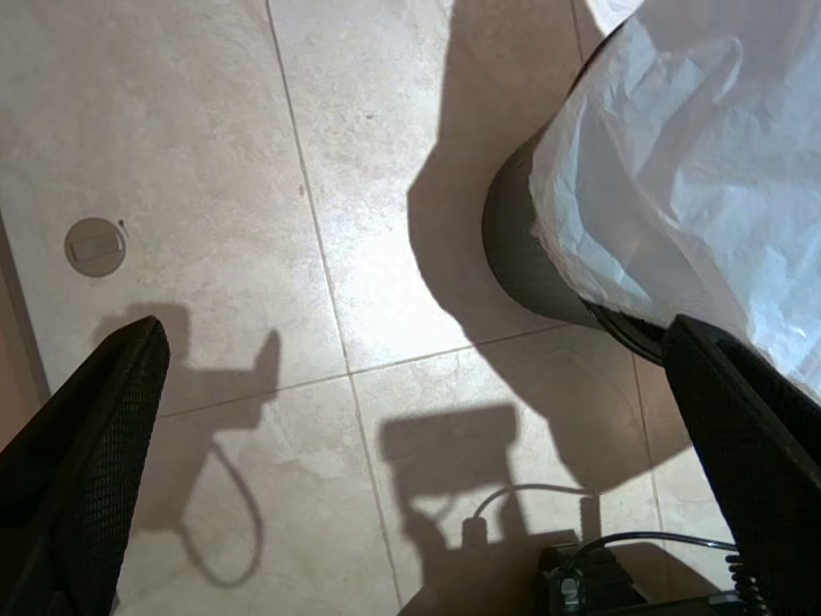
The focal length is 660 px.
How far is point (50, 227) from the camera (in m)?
0.650
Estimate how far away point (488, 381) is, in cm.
70.3
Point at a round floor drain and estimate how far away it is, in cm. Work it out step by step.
Position in the image: (97, 241)
Edge pixels: (65, 247), (124, 247)
Size in pixels = 124 - 65 = 59 px
Actual size ≈ 5.8 cm
Depth = focal length * actual size / size in pixels = 660 * 5.8 / 59 = 64.9 cm
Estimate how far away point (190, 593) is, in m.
0.699
